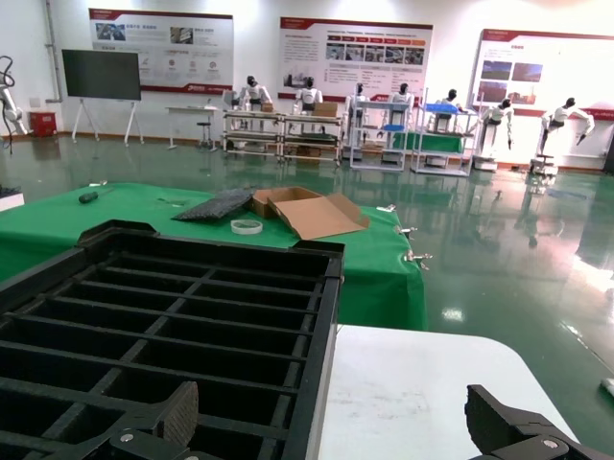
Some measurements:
Prompt: which is nearer, the surface at (246, 49) or the point seen at (216, 205)
Response: Should be the point seen at (216, 205).

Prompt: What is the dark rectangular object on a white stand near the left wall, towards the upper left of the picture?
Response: A display screen

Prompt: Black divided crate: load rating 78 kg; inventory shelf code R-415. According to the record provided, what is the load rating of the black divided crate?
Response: 78 kg

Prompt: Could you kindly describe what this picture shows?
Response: The picture shows a spacious indoor robotics area in which a black, divided crate stands in the foreground before a green-covered table, with several robots and large posters along the far wall.

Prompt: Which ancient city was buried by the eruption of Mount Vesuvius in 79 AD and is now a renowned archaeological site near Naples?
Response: The city was Pompeii.

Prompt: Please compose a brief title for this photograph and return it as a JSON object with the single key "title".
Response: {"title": "Robotics Workspace with a Glossy Green Floor"}

